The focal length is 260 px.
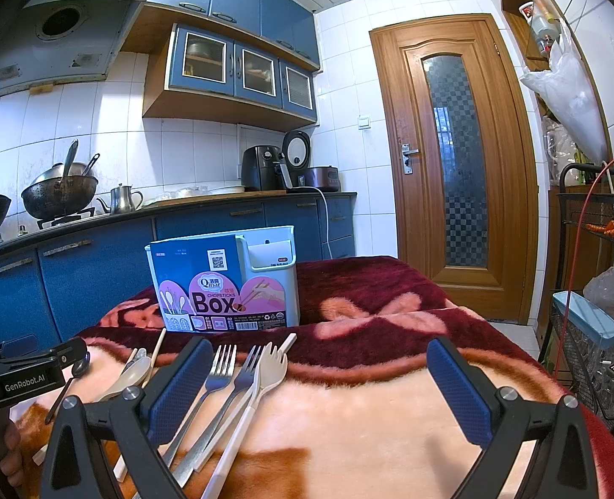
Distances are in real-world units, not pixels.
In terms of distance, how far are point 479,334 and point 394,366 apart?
3.87 inches

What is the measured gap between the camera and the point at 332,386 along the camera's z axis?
0.578 ft

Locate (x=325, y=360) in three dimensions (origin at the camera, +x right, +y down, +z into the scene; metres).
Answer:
(0.016, 0.097, 0.213)

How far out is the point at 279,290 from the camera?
0.285 metres

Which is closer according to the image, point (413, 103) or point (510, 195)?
point (510, 195)

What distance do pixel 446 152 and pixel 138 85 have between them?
66.61 inches

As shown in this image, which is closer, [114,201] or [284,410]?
[284,410]

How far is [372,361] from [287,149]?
5.060 feet

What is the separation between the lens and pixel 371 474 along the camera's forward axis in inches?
3.63

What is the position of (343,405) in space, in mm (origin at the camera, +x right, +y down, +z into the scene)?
(24, 106, 153)

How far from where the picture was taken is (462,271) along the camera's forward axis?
1281 millimetres

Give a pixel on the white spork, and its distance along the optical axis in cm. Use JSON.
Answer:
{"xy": [271, 368], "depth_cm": 19.8}

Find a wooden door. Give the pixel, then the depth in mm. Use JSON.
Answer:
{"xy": [454, 160], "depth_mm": 1203}

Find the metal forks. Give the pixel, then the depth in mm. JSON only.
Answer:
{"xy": [225, 372], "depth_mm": 201}

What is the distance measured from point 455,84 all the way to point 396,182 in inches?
28.60

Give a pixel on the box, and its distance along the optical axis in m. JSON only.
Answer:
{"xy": [225, 283], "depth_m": 0.274}

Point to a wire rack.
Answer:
(606, 309)

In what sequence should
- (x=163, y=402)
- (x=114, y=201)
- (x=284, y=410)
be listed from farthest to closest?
(x=114, y=201)
(x=284, y=410)
(x=163, y=402)

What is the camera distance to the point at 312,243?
4.282ft

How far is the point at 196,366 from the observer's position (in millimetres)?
88

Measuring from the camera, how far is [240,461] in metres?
0.108

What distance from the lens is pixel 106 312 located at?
54.2cm
